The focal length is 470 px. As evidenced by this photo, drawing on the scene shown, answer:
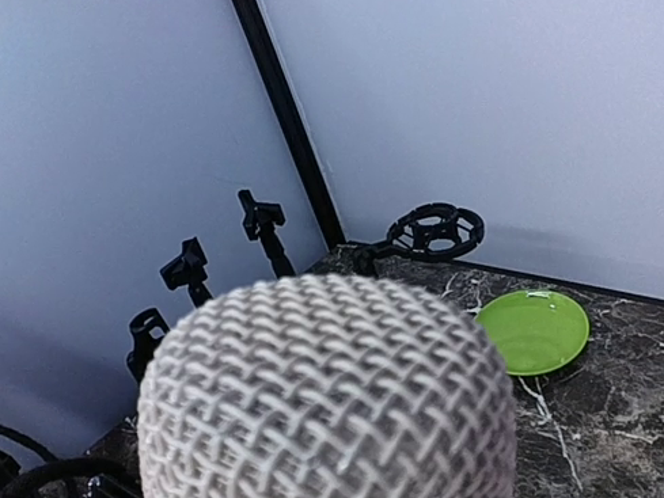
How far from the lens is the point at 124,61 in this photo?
2.045 feet

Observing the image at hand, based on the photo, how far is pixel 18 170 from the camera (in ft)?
1.777

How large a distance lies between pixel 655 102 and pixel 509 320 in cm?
32.1

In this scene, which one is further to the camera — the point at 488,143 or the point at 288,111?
the point at 288,111

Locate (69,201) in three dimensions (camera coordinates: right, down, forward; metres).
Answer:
(-0.381, -0.070, 0.601)

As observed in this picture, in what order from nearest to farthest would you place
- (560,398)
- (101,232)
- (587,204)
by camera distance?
(560,398), (587,204), (101,232)

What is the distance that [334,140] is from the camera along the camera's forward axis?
2.673ft

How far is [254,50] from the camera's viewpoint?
77.2 cm

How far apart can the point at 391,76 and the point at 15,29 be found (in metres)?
0.553

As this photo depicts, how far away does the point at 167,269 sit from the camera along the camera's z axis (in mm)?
498

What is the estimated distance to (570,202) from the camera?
0.555m

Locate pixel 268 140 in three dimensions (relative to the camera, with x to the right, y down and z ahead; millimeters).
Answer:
(-117, -199, 832)

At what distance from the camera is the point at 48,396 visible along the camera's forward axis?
60.1 centimetres

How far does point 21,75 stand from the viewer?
51.9cm

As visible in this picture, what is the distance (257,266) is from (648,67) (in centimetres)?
70.1

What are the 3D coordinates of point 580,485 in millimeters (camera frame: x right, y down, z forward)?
(230, 217, 350)

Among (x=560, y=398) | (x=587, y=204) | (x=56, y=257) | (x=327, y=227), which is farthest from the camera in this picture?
(x=327, y=227)

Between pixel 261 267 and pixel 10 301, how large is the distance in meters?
0.451

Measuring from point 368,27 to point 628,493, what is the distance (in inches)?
25.84

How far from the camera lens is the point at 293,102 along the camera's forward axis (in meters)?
0.825

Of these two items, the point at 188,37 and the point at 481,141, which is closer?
the point at 481,141

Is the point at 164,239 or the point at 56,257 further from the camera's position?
the point at 164,239

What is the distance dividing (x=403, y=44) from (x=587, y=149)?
0.285 metres
